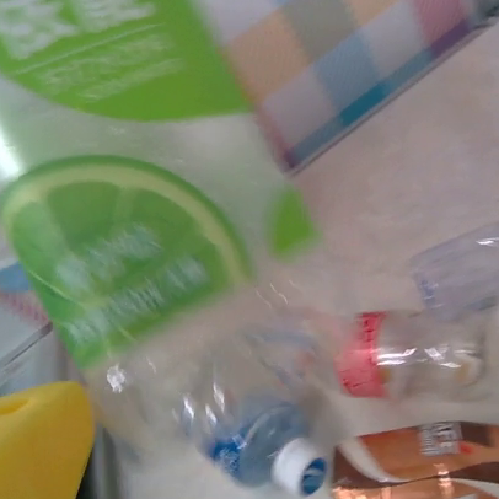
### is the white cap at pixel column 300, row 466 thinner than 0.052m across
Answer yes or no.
Yes.

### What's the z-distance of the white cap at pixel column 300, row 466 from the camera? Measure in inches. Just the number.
12.0

